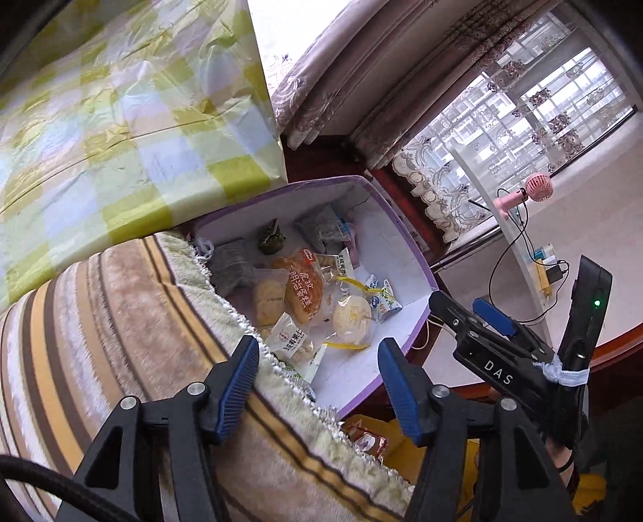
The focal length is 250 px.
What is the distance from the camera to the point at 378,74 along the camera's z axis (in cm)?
95.8

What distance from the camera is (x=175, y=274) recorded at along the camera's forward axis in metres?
0.14

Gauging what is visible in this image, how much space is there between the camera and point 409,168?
4.829 ft

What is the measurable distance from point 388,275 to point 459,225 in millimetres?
1330

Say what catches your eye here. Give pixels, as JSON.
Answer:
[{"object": "striped cushion", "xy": [101, 321]}]

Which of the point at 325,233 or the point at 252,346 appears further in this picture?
the point at 325,233

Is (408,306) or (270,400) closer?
(270,400)

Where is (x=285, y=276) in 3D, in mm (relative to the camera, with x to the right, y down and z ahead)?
(-41, -2, 322)

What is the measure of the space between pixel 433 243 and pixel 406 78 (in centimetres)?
115.3

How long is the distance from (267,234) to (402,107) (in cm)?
134.9

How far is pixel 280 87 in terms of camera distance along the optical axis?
85.2 cm

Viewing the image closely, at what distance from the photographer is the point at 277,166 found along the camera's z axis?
258 mm

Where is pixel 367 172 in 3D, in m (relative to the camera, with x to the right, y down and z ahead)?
(0.375, -0.788, 1.713)

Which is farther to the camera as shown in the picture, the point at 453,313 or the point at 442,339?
the point at 442,339

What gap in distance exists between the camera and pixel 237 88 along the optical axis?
23.1 centimetres

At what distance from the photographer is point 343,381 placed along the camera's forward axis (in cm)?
30.7

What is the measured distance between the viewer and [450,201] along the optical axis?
138.5cm
